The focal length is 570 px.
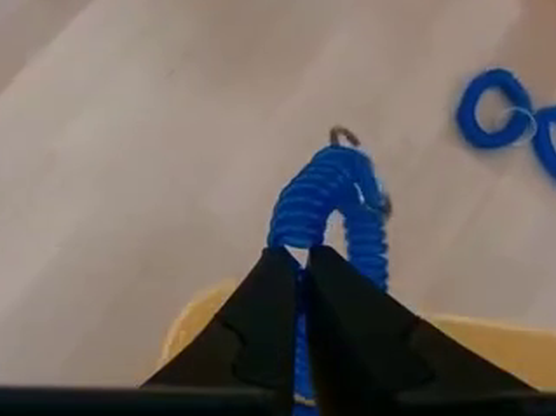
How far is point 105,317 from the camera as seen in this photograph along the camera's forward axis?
317 millimetres

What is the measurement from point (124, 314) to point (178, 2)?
0.675ft

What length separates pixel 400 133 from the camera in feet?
1.216

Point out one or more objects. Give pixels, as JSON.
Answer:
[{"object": "blue spring keychain", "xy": [332, 206]}]

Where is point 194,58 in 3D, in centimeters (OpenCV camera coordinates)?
(-5.5, -9.8, 36.0)

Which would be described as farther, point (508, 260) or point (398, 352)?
point (508, 260)

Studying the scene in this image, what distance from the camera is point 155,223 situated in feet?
1.091

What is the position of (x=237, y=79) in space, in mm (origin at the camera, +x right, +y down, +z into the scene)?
(-27, -84, 362)

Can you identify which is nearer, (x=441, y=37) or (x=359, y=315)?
(x=359, y=315)

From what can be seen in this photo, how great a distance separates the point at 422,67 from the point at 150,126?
186mm

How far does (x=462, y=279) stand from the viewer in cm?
35.5

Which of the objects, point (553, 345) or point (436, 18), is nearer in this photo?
point (553, 345)

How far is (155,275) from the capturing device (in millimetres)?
326

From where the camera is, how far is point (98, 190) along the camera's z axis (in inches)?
13.03

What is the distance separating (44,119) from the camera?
0.335 metres

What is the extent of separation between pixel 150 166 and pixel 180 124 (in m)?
0.033

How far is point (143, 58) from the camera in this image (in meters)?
0.355

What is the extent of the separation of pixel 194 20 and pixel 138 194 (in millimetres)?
125
